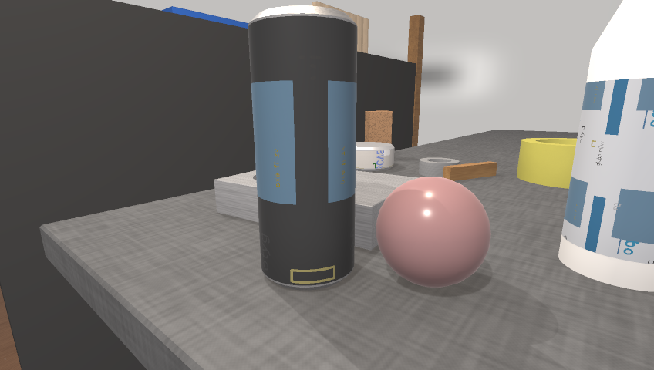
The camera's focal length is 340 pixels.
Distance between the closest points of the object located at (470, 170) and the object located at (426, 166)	6 mm
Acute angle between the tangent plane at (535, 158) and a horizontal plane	90°
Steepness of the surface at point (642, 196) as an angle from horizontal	90°
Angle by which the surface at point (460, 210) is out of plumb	40°
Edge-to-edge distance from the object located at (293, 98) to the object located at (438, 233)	12 mm
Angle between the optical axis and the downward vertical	77°
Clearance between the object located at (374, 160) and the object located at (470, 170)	89 mm
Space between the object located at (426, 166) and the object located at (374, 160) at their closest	43 mm
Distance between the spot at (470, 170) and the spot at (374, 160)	127 mm
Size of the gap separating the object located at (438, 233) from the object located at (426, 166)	254 mm
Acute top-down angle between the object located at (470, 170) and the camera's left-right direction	26°
